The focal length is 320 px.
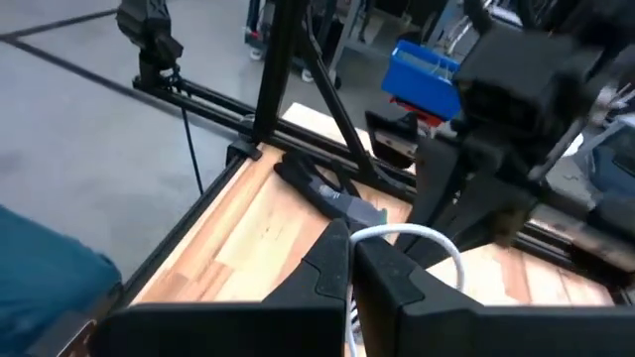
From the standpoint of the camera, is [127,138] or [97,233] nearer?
[97,233]

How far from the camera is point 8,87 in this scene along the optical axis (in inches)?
62.49

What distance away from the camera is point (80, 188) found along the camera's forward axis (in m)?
1.295

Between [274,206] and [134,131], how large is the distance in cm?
142.1

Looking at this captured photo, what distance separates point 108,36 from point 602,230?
2.772 meters

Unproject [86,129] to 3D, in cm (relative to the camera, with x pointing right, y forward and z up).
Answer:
(-111.7, 152.9, 24.5)

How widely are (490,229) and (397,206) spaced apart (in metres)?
0.411

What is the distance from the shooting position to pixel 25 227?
540mm

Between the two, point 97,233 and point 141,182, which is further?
point 141,182

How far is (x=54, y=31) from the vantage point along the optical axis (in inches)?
80.62

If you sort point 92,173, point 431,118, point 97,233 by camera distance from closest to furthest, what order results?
point 97,233 → point 92,173 → point 431,118

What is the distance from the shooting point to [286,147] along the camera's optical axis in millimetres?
622

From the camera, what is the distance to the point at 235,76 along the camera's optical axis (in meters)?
2.200

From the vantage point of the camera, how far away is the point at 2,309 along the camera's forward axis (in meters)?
0.463

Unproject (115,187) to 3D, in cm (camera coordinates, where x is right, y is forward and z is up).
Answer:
(-85.8, 134.5, -3.2)

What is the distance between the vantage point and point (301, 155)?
60.3 centimetres

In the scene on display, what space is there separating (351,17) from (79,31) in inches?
72.36
